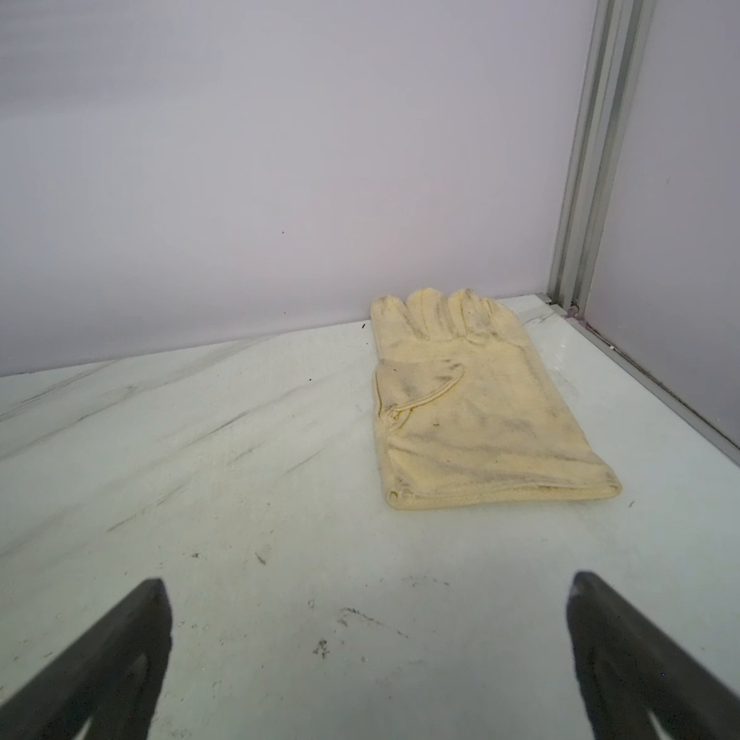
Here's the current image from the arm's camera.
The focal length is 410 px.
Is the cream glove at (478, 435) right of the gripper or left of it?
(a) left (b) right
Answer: b
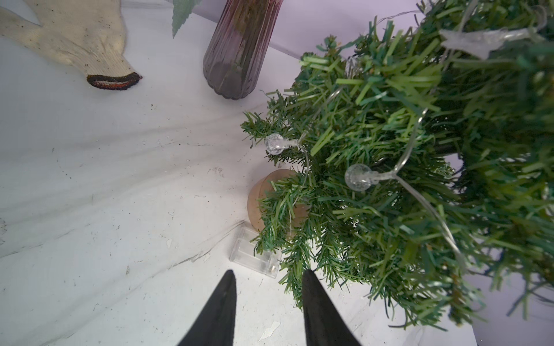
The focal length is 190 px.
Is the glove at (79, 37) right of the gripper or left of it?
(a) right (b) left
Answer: b
